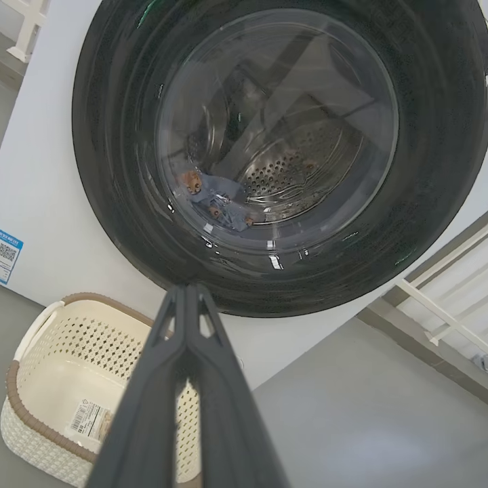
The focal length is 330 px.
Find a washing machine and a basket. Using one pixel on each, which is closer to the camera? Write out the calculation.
Washing machine: at (259, 146), depth ≈ 45.1 cm
Basket: at (80, 344), depth ≈ 53.4 cm
Compare the depths: 45.1 < 53.4
Answer: washing machine
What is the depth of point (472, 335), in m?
1.256
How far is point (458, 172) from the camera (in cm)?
35.8
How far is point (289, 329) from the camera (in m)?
0.547
